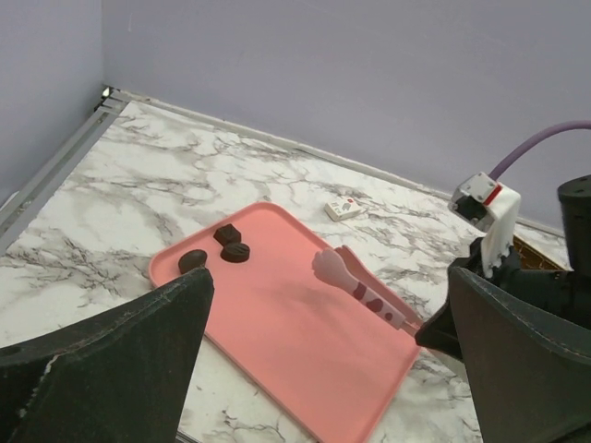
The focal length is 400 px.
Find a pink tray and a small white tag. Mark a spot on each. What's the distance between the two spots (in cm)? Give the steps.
Pink tray: pixel (268, 341), depth: about 44.5 cm
Small white tag: pixel (344, 209), depth: about 65.5 cm
Offset across the image: about 17.8 cm
Depth offset = 65.5 - 44.5 = 21.0 cm
Total distance = sqrt(offset across the image^2 + depth offset^2) = sqrt(17.8^2 + 21.0^2) = 27.5 cm
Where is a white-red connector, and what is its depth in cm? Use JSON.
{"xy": [485, 198], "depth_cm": 30.5}
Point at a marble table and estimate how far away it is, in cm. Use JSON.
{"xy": [138, 175], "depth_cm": 54.8}
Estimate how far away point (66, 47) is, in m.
0.53
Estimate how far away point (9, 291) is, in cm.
37.8
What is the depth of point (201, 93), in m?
0.70
